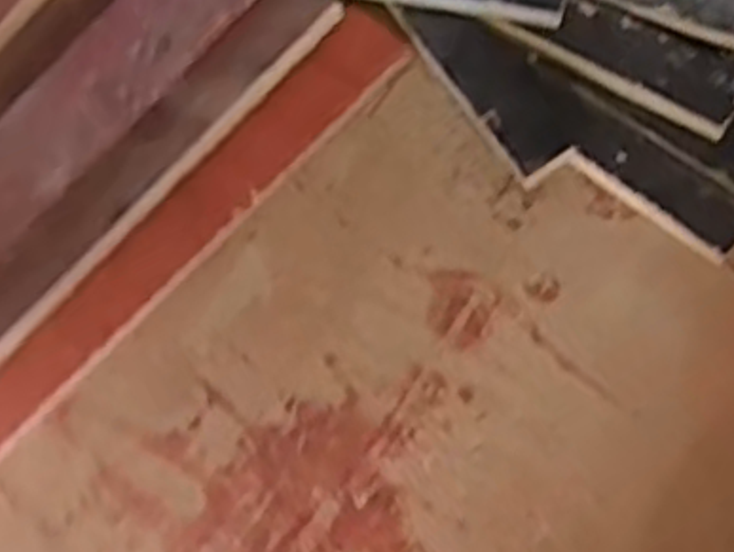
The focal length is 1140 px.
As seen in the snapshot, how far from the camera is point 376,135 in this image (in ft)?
2.194

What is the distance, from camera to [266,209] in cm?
64.8

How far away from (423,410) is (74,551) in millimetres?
197

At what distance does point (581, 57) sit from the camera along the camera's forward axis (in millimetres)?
667

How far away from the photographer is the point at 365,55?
2.215 ft

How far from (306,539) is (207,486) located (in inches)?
2.33

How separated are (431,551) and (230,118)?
0.264 meters

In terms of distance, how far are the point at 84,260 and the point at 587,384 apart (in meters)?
0.282

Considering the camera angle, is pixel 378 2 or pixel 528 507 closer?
pixel 528 507

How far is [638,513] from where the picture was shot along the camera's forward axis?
1.962 ft

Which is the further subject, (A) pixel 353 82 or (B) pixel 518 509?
(A) pixel 353 82

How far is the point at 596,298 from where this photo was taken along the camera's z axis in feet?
2.092

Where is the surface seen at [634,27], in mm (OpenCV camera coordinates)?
(157, -146, 668)

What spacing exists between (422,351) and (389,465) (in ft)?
0.213

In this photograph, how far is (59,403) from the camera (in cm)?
61.2

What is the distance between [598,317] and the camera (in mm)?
634

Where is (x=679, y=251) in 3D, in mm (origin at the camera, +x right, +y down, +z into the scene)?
(177, -14, 642)

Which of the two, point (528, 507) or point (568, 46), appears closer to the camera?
point (528, 507)

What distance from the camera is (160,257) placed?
0.633m

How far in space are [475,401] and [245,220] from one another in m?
0.163

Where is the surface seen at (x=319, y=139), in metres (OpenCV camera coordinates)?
(-0.027, -0.079, 0.662)
